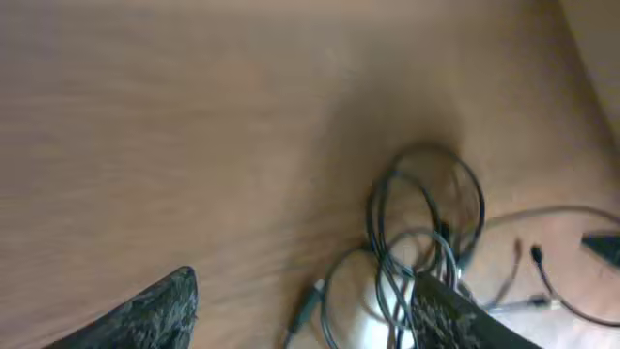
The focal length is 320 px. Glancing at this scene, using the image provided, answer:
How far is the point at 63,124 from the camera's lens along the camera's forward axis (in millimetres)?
242

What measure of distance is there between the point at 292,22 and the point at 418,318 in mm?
359

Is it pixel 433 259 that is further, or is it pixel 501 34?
pixel 501 34

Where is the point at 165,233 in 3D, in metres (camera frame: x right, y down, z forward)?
(-0.119, 0.047, 0.256)

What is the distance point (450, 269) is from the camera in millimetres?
373

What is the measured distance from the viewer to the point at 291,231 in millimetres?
307

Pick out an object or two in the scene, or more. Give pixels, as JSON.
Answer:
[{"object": "cables", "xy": [425, 223]}]

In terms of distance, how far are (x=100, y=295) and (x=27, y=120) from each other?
141 millimetres

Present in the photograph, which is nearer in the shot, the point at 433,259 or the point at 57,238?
the point at 57,238

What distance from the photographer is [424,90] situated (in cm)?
45.0

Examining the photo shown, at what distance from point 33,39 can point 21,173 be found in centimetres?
10.9

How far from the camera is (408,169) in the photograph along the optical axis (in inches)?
15.66

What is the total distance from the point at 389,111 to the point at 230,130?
0.697 feet

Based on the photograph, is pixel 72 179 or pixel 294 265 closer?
pixel 72 179

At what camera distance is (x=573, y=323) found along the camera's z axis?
483 mm

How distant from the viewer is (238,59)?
325mm

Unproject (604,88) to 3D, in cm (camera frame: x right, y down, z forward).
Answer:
(67.7, -19.9, 71.7)

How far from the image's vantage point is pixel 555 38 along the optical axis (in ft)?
2.33
